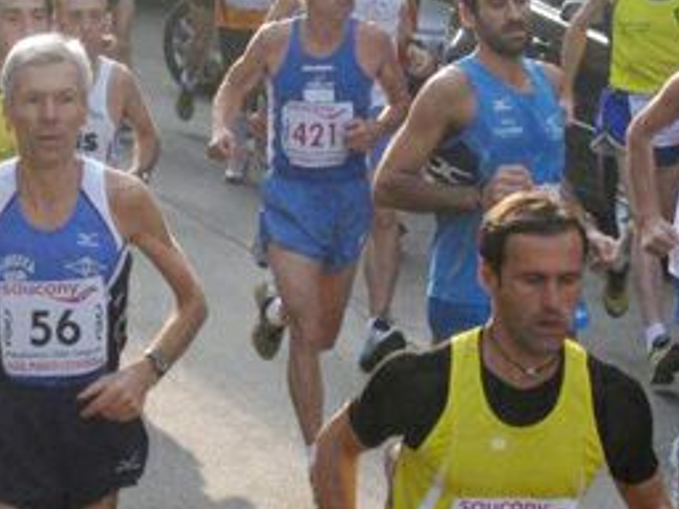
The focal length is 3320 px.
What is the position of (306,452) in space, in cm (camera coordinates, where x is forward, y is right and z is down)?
(1141, -11, 68)

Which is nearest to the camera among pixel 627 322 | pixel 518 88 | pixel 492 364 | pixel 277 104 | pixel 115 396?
pixel 492 364

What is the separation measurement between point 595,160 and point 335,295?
4364mm

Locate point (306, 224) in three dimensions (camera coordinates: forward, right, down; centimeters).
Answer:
(1103, -11, -10)

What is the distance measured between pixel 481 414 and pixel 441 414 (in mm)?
75

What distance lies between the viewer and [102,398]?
741 cm

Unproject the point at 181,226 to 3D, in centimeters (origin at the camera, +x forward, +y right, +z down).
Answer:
(1632, -78, -14)

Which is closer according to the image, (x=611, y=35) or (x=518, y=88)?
(x=518, y=88)

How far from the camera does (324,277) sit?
11.1 m

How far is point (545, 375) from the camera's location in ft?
20.7

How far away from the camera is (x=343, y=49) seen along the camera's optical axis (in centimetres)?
1131

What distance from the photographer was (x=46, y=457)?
7.46 meters

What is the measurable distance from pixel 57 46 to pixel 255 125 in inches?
216

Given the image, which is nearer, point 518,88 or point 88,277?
point 88,277

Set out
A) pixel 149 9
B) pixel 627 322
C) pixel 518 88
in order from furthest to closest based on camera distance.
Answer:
pixel 149 9 > pixel 627 322 > pixel 518 88

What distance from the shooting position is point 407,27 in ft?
51.9

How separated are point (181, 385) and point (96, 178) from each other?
5.04m

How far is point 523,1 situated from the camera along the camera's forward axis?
9513 millimetres

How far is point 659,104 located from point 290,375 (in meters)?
1.67

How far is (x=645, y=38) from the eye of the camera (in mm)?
14317

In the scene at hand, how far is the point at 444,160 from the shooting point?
963 cm

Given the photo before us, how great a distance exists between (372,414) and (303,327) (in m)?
4.66

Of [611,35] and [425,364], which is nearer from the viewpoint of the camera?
[425,364]
